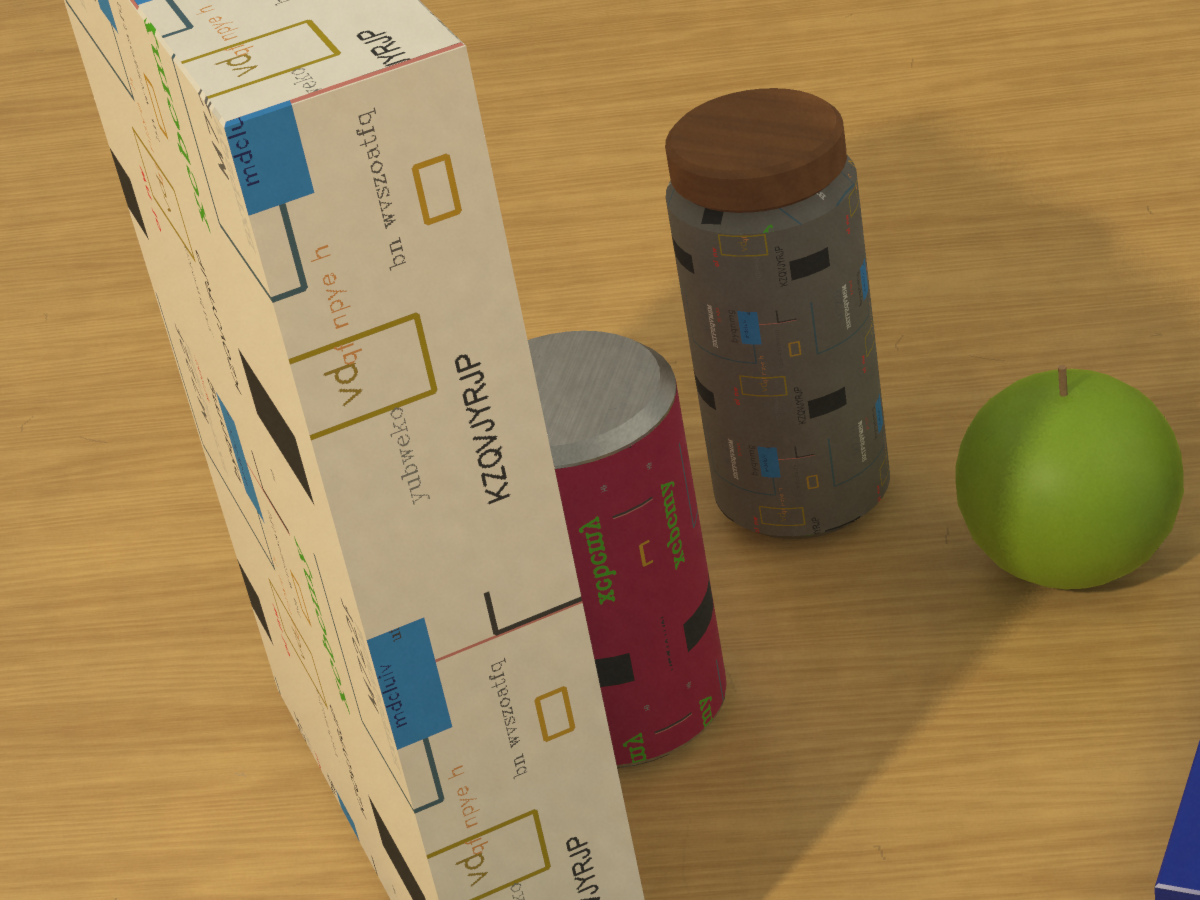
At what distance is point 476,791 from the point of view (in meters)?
0.600

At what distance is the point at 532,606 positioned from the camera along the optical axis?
0.579 m

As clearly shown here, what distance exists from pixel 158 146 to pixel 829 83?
0.546 m

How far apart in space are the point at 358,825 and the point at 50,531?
0.232 metres

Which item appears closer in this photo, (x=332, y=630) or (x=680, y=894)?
(x=332, y=630)

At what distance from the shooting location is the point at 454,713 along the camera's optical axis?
23.03 inches

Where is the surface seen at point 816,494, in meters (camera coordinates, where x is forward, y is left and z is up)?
(0.806, -0.071, -0.015)

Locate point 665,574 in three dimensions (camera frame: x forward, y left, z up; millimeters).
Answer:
(709, -19, -36)

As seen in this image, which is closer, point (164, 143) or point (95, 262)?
point (164, 143)

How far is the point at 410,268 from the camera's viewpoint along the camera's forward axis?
1.706 ft

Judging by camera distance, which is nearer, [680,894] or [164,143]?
[164,143]

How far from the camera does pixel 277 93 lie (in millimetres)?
494

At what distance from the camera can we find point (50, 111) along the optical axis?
1.189 m

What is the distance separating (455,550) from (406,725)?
48mm

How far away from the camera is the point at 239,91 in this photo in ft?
1.631

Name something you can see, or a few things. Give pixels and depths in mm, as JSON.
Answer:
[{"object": "jar", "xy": [778, 311], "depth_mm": 764}]

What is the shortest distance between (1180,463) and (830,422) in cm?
11.1

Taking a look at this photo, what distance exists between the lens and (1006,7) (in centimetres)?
111.8
